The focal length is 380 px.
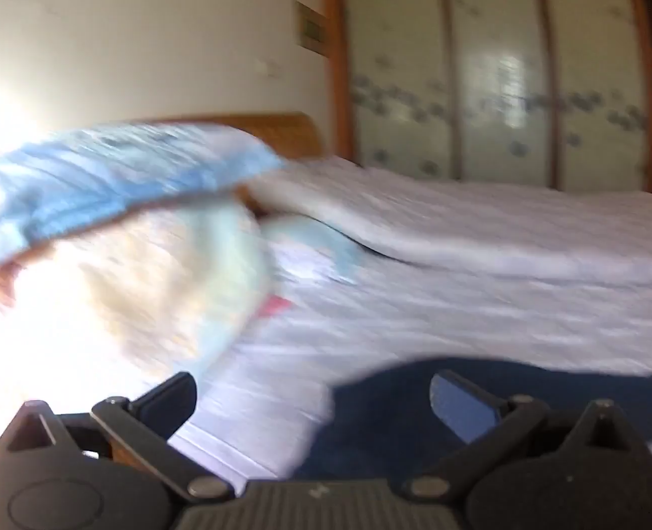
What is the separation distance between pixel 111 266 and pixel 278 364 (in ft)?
1.194

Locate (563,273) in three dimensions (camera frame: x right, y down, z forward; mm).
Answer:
(630, 13, 852)

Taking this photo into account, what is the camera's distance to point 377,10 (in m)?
1.974

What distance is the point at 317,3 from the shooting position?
5.955ft

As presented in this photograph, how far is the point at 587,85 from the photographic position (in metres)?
1.635

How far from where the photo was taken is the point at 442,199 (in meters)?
1.523

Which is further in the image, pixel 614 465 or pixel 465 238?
pixel 465 238

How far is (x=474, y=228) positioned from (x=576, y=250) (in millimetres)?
369

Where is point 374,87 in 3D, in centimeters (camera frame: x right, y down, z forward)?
(30.9, -111.8, 215.2)

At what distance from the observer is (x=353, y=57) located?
213.0 cm

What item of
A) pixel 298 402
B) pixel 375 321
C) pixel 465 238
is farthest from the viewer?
pixel 465 238

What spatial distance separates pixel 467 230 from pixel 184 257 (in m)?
0.958

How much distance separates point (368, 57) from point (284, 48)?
0.767 meters

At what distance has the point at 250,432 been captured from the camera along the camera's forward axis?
512mm

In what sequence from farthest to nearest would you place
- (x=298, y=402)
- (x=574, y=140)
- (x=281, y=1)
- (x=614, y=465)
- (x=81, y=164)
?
(x=574, y=140), (x=281, y=1), (x=298, y=402), (x=81, y=164), (x=614, y=465)

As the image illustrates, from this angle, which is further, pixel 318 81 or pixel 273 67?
pixel 318 81

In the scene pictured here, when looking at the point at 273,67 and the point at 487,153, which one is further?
the point at 487,153

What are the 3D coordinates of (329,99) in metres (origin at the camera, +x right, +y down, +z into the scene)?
(0.026, -0.995, 2.093)

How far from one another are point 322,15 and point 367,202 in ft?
4.577

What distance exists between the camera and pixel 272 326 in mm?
776

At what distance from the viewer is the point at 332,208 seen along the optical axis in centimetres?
113.3

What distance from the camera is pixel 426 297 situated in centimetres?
92.4

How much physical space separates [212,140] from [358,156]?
71.28 inches
